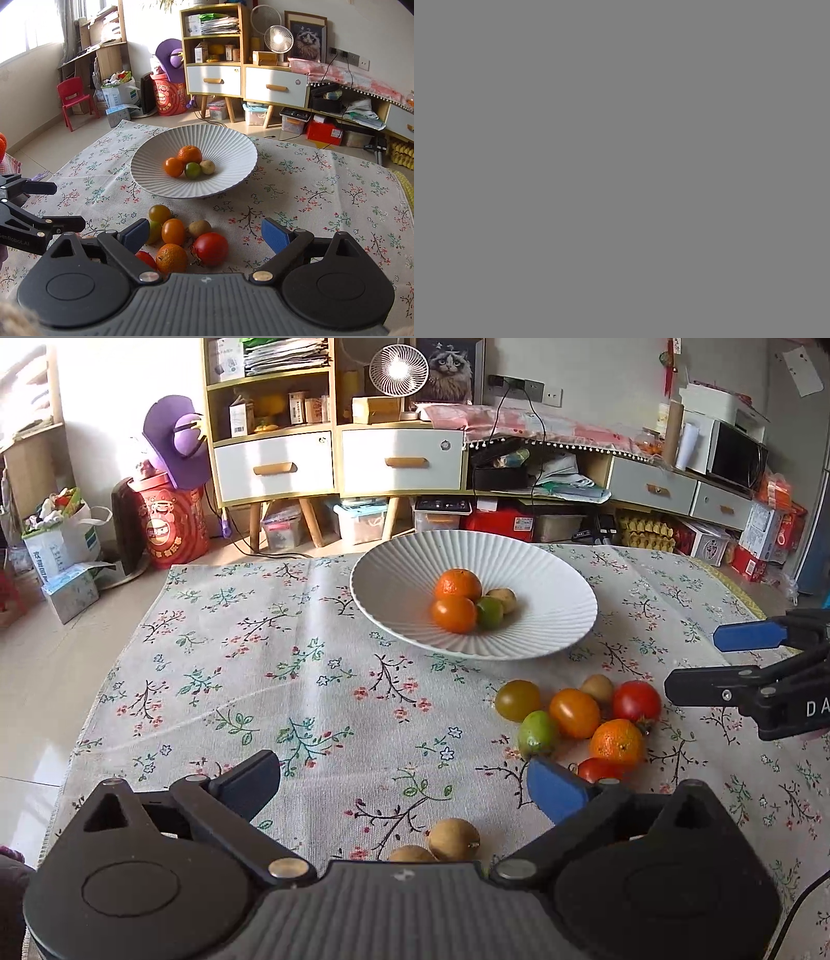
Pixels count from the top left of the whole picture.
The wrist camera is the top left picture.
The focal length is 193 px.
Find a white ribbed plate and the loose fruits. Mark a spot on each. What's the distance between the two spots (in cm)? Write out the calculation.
White ribbed plate: at (227, 145), depth ≈ 35.1 cm
Loose fruits: at (181, 238), depth ≈ 21.8 cm
Difference across the image ≈ 14.8 cm
Depth difference = 35.1 - 21.8 = 13.3 cm
Straight-line distance = √(difference across the image² + depth difference²) = √(14.8² + 13.3²) = 19.9 cm
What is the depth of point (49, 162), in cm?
109.5
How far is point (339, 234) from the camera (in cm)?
7.7
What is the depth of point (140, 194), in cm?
30.3
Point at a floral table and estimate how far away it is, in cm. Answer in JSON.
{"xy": [323, 186], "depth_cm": 28.1}
